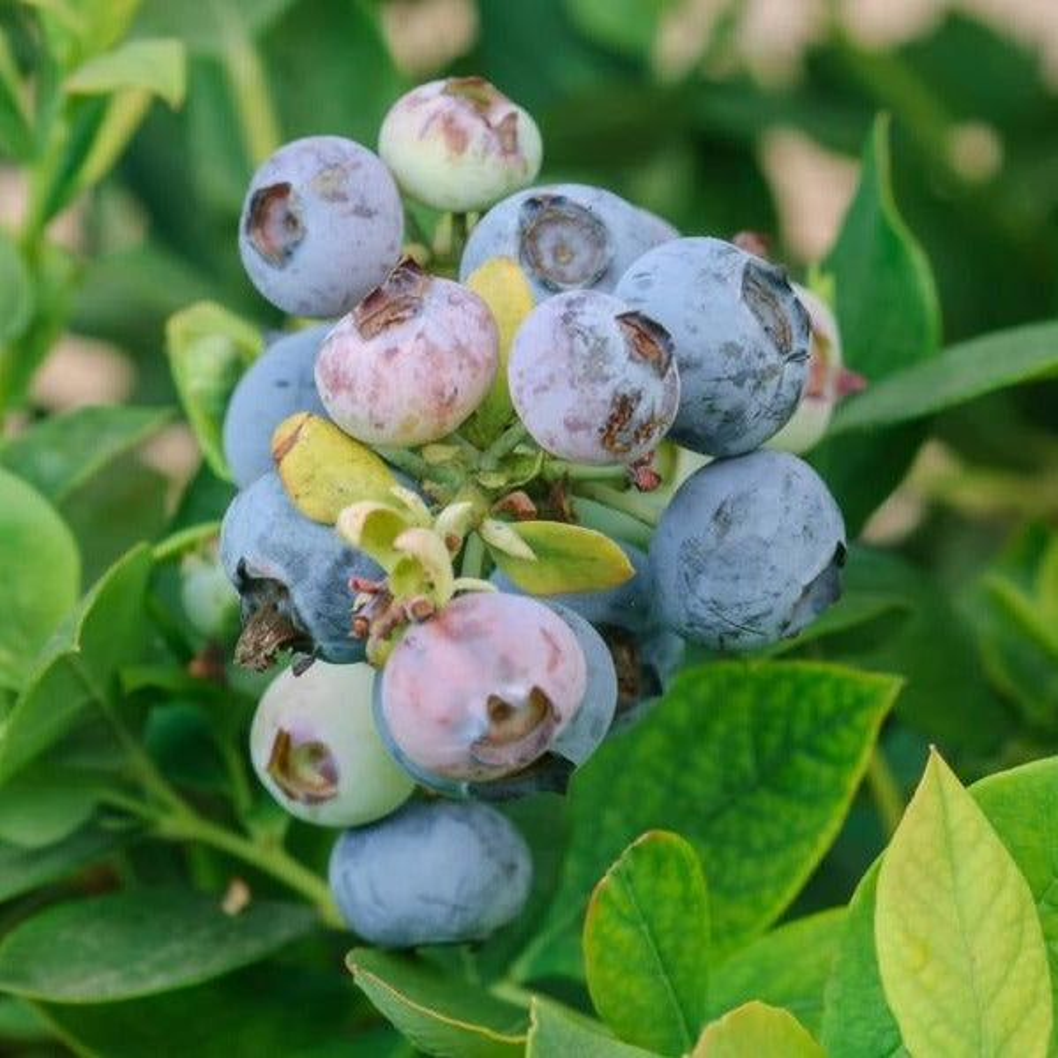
Operator: Where along the depth axis is the unripe pink blueberry located at (483, 686), counting from the camera, in mm?
Robot: Roughly 213 mm from the viewpoint.
Operator: Where along the depth axis is the green leaf located at (878, 329), counting from the camera, in mm?
Robot: Roughly 307 mm from the viewpoint.
Operator: Where along the depth axis is the stem located at (255, 859), counting from the camera, in mm?
Robot: Roughly 280 mm from the viewpoint.
Operator: Where along the depth axis is the yellow-green leaf located at (650, 944), counting from the camera, in mm?
Robot: Roughly 238 mm from the viewpoint.
Operator: Where along the depth axis is pixel (783, 548), counting from the camera, in mm?
Robot: Roughly 230 mm from the viewpoint.
Operator: Where along the depth axis is pixel (961, 832), counting from the camera, in mm?
Robot: Roughly 217 mm from the viewpoint.
Operator: Is pixel (255, 813) nearer the camera than the blueberry located at (725, 340), or is it the reverse?
Robot: Closer: the blueberry located at (725, 340)
